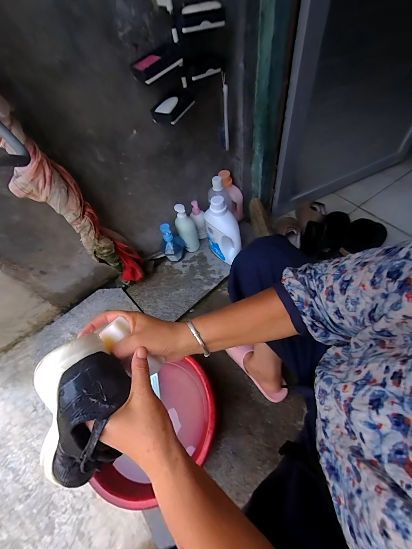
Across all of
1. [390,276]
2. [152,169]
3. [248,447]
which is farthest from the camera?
[152,169]

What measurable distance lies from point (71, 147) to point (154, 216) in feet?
1.198

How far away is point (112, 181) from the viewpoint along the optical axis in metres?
0.752

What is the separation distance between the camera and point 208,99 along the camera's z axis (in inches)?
28.27

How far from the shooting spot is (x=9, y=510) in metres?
0.676

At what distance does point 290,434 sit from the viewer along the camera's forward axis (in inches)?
26.16

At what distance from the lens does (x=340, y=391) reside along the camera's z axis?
25.6 cm

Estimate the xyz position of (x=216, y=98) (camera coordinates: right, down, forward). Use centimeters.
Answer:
(3.1, -54.0, 72.2)

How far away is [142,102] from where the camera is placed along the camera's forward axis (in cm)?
66.3

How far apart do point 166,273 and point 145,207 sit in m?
0.282

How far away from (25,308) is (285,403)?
3.099 ft

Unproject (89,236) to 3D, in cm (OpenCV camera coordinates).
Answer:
(-36.3, -11.9, 73.6)

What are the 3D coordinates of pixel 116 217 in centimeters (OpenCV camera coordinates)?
(-32.4, -20.8, 85.7)

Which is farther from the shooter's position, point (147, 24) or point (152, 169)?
point (152, 169)

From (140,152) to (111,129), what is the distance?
0.109 m

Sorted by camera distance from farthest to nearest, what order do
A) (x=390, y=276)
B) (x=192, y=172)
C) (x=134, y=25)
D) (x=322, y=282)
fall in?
(x=192, y=172) > (x=134, y=25) > (x=322, y=282) > (x=390, y=276)

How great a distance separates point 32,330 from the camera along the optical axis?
3.117ft

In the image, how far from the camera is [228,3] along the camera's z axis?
1.964 ft

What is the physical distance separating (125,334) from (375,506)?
29.5cm

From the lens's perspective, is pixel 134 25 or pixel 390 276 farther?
pixel 134 25

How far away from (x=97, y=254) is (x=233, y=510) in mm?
761

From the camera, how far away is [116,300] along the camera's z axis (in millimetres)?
948
